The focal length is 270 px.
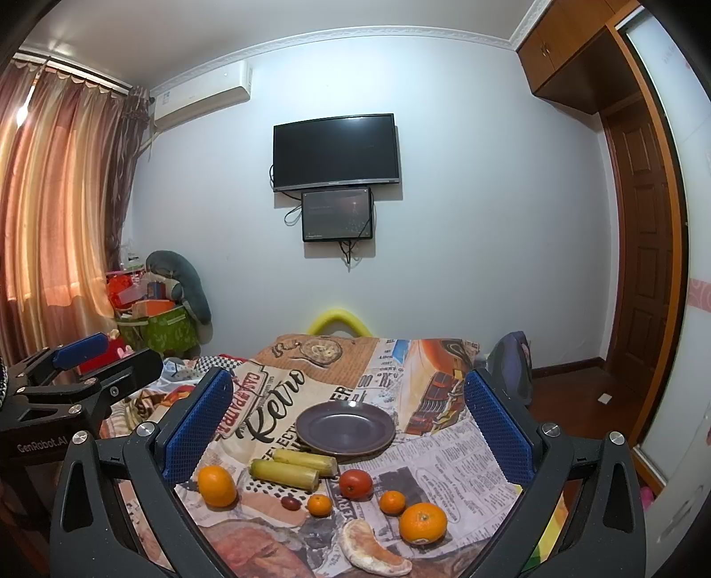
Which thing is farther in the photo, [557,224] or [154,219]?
[154,219]

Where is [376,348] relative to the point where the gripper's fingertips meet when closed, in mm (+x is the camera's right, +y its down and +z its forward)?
(91, 134, 729)

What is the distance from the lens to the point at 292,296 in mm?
1646

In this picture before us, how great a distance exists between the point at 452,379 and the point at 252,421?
49.7 centimetres

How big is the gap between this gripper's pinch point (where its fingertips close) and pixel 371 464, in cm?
36.7

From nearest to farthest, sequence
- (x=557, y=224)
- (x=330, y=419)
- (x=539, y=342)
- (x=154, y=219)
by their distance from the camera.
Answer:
(x=330, y=419) → (x=557, y=224) → (x=539, y=342) → (x=154, y=219)

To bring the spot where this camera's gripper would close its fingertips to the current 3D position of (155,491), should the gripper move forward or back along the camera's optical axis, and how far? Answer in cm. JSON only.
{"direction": "back", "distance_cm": 8.7}

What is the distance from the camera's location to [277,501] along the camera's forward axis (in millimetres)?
309

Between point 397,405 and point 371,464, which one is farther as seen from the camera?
point 397,405

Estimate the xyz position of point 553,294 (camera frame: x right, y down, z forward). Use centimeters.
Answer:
(138.3, -0.2, 146.0)

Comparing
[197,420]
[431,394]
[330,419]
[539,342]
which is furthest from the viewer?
[539,342]

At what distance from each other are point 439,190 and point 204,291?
1628mm

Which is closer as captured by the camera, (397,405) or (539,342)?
(397,405)

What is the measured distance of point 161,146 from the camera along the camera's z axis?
1.568m

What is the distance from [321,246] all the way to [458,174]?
0.920 metres

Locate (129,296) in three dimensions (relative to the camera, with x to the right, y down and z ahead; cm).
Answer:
(-134.3, 0.9, 130.1)

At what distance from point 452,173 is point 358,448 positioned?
1.512 m

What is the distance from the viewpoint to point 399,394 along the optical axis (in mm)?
608

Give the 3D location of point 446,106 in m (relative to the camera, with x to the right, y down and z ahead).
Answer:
(0.618, -1.165, 1.331)

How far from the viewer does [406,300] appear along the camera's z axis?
1579mm

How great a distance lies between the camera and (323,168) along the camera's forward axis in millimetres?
1422

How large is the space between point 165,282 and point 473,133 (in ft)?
7.087

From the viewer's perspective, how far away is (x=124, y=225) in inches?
63.51

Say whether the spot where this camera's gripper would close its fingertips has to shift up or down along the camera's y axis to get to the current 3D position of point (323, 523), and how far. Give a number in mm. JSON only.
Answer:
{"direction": "down", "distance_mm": 268}

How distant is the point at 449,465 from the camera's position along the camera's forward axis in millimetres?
375

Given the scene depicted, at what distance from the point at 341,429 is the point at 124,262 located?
207.2 cm

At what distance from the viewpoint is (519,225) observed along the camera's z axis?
1.417m
